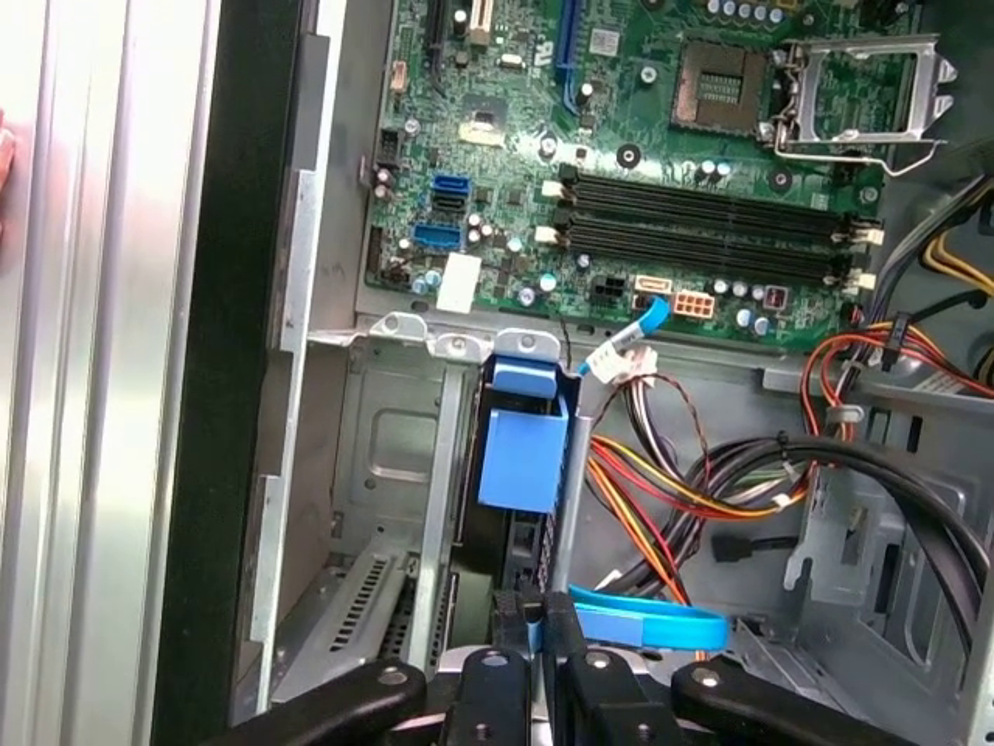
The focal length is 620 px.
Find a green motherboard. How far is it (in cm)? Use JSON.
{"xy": [570, 143], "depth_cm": 29.4}
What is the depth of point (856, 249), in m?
0.295
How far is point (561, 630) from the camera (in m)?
0.131
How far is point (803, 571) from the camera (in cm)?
27.3
